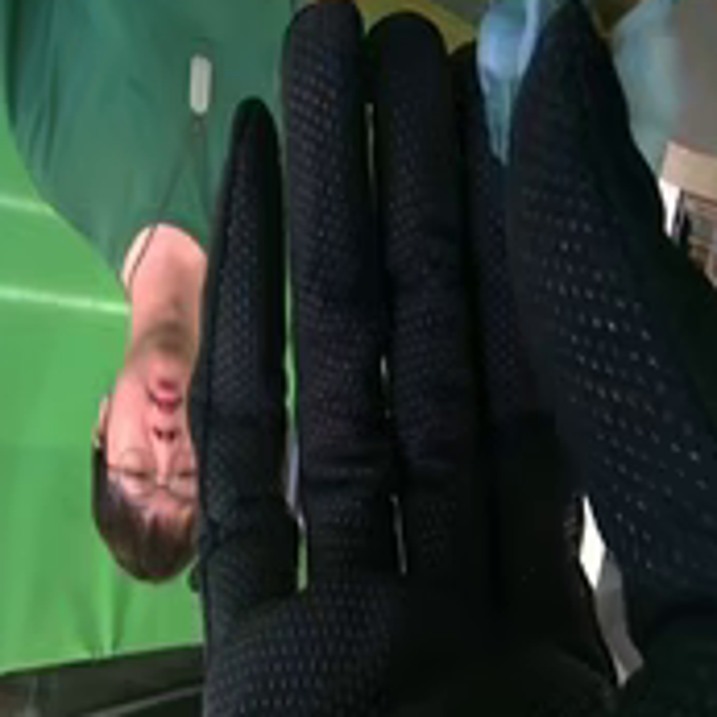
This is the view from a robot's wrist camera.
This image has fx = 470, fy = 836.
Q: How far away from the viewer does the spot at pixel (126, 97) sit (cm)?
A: Its depth is about 69.2 centimeters.
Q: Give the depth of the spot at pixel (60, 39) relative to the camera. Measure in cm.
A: Around 67.2 centimeters.
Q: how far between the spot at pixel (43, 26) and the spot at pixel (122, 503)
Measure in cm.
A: The distance is about 38.9 centimeters.
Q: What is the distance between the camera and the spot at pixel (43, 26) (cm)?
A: About 67.0 centimeters from the camera.
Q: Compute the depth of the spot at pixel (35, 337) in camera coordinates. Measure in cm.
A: 118.7 centimeters from the camera.
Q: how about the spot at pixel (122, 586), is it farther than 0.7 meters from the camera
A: Yep.
